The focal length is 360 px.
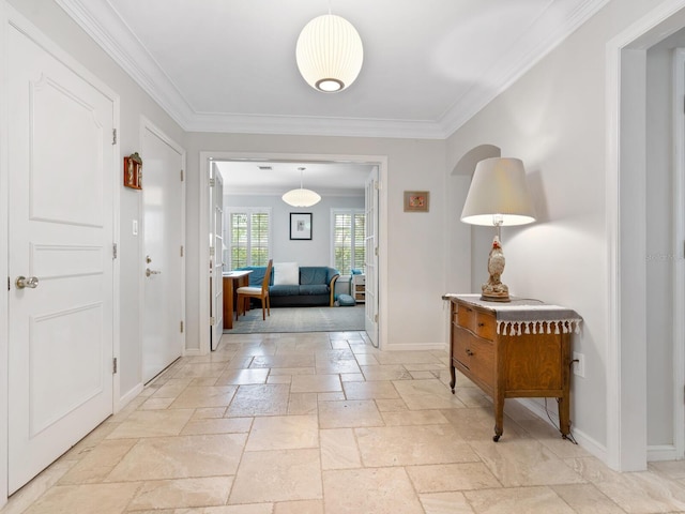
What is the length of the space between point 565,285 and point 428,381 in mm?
1351

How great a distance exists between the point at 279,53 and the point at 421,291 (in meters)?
2.66

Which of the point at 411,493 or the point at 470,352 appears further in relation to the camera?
the point at 470,352

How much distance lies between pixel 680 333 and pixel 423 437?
1.40 metres

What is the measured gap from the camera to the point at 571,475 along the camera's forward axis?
1.70 metres

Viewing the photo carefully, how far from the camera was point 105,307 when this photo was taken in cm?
223

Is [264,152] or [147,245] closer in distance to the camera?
[147,245]

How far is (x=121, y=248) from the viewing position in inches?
95.4

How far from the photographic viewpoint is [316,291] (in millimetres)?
7078

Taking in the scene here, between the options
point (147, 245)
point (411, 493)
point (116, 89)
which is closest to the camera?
point (411, 493)

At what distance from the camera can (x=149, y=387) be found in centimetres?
281

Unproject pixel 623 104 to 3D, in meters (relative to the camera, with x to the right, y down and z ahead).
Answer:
(1.35, -0.73, 1.73)

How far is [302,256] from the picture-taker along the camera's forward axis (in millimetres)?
8062

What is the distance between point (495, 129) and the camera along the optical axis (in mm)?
2934

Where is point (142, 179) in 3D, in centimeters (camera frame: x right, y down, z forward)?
(-152, -59, 274)

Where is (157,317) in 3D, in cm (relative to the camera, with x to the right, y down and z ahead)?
(-156, 51, 306)

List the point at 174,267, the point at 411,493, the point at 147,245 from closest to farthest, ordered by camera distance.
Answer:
the point at 411,493 → the point at 147,245 → the point at 174,267

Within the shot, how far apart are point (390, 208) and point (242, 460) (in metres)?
2.82

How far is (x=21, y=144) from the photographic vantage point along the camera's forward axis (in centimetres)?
158

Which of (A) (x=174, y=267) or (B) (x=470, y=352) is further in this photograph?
(A) (x=174, y=267)

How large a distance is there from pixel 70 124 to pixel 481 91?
2916mm

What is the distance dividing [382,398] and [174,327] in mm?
2107

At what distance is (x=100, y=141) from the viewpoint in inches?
85.5
